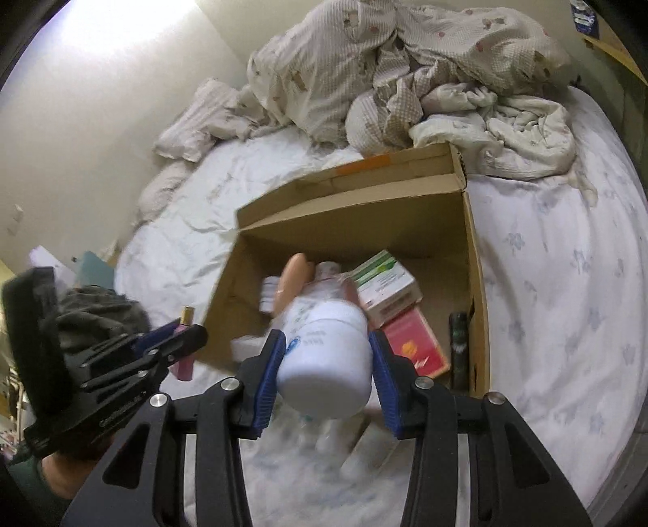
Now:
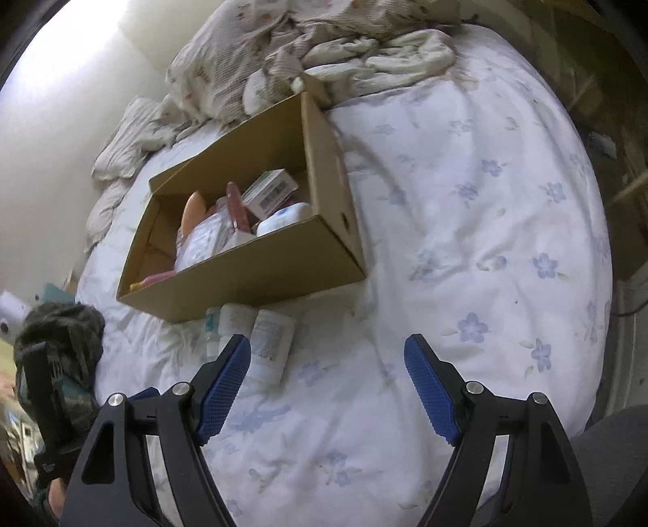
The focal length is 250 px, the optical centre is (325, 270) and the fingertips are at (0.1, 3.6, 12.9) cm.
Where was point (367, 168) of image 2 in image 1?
[493, 285]
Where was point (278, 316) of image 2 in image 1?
[390, 437]
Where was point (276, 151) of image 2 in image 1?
[405, 236]
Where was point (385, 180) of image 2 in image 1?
[508, 307]
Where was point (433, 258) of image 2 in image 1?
[527, 406]
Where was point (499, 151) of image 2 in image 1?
[604, 300]
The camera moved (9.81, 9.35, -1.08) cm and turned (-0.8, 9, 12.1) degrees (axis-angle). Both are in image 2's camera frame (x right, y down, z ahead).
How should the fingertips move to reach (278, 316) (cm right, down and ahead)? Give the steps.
In image 1: (390, 437)
Lens distortion: too large to triangulate
Depth ≈ 20.2 cm
Right of the camera = (x - centre x) × depth / focal length = (278 - 325) × 20.2 / 250 = -3.8 cm
Down from the camera = (y - centre y) × depth / focal length = (316 - 270) × 20.2 / 250 = 3.7 cm
From the fingertips = (right, down, depth) - fingertips = (-3.8, 3.7, 20.2) - (0.1, 3.6, 12.9) = (-3.9, 0.1, 7.3) cm
Between the fingers? no
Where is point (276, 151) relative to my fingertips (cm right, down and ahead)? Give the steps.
In image 1: (405, 236)
Lens distortion: too large to triangulate
Depth ≈ 28.4 cm
Right of the camera ≈ -6.2 cm
Down from the camera ≈ -14.8 cm
From the fingertips = (right, down, depth) - fingertips = (-6.2, -14.8, 28.4) - (0.1, 3.6, 12.9) = (-6.3, -18.4, 15.5) cm
Between the fingers? no
